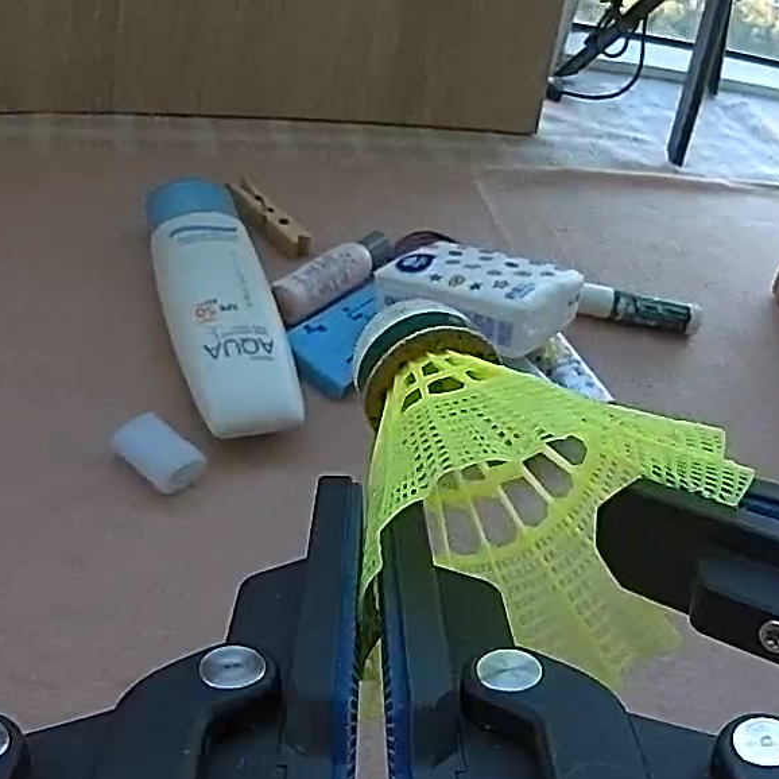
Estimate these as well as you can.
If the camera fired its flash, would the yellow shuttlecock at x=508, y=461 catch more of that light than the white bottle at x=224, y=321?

yes

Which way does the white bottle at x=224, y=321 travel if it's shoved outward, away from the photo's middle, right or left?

left

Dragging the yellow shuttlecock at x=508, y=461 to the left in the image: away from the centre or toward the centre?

toward the centre

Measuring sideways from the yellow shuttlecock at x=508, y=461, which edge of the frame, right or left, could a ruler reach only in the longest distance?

left

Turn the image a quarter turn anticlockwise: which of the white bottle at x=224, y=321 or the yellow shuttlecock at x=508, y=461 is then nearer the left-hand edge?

the white bottle

